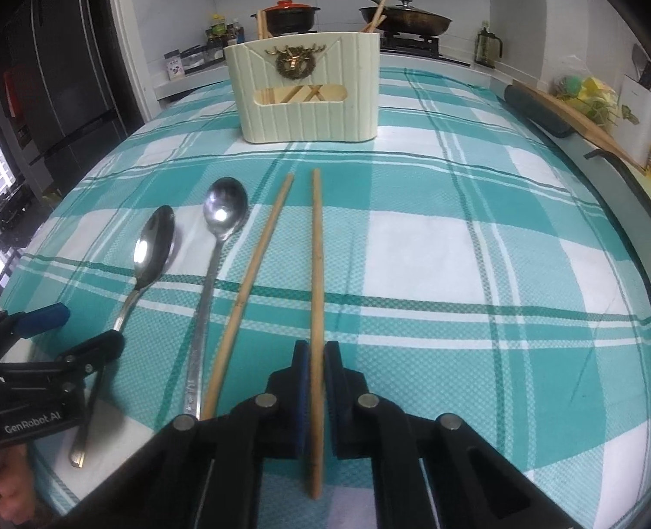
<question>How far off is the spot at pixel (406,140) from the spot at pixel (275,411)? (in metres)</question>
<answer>0.293</answer>
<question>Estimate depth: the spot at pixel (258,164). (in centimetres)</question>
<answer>24.4</answer>
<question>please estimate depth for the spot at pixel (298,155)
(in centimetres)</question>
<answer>25.6</answer>
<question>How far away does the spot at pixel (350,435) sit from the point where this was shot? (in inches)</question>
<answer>2.6</answer>
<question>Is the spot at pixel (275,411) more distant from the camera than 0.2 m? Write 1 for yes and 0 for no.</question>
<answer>0</answer>
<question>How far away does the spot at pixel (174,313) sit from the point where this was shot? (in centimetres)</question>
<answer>14.2</answer>
